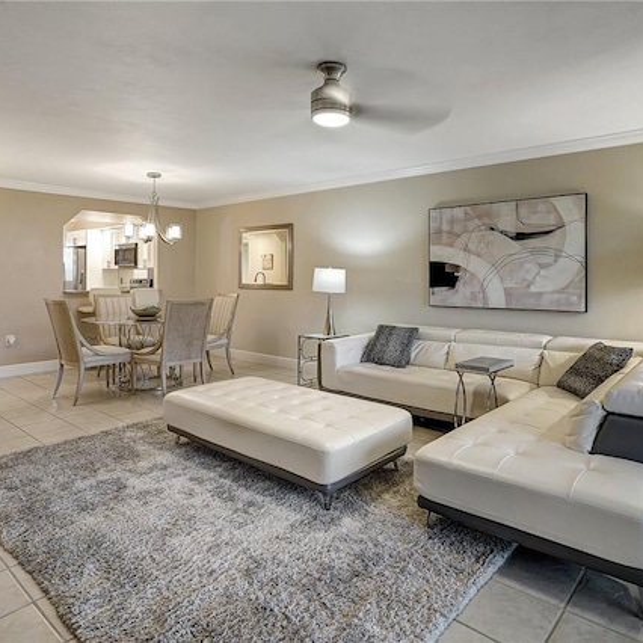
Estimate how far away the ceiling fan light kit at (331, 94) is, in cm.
264.6
